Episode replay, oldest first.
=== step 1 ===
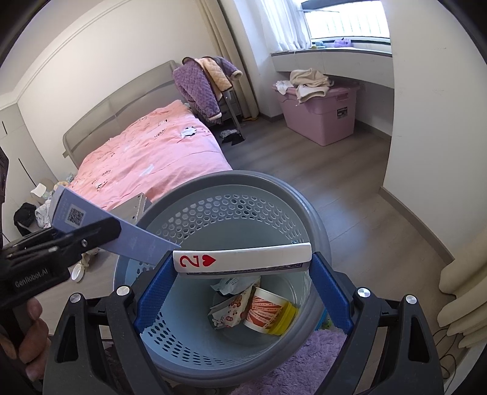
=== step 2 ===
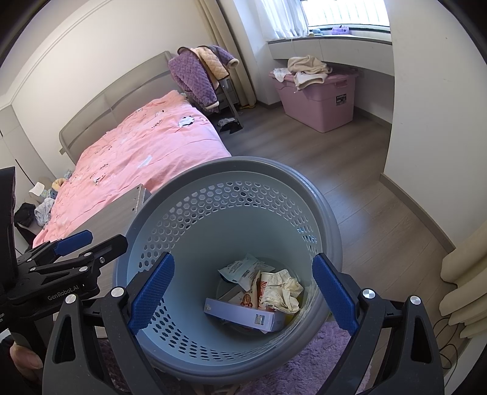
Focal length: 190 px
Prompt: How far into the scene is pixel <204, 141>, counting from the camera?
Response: Close to 62.7 cm.

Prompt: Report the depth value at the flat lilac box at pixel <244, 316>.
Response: It's 26.2 cm away.

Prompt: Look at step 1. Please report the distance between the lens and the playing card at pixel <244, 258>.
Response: Close to 10.5 cm.

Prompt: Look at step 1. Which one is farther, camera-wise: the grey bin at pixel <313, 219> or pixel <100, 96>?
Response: Pixel <100, 96> sits farther back.

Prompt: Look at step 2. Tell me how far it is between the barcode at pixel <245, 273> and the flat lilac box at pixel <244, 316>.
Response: roughly 9.4 cm

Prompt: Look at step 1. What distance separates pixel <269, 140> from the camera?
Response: Estimated at 166.5 cm.

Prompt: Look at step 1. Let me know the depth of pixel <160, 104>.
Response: Approximately 182.7 cm.

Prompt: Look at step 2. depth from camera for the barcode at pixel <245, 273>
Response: Its depth is about 34.4 cm.

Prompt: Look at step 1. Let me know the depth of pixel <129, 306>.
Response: Looks like 6.0 cm.

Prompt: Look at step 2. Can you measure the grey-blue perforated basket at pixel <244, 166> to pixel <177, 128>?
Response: About 71.9 cm.

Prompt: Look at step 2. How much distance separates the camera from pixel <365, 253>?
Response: I'd estimate 66.5 cm.

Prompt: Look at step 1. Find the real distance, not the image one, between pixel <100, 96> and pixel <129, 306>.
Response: My estimate is 275.0 cm.

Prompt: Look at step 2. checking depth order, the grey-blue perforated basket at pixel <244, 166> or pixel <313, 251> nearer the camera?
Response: Pixel <313, 251>, I think.

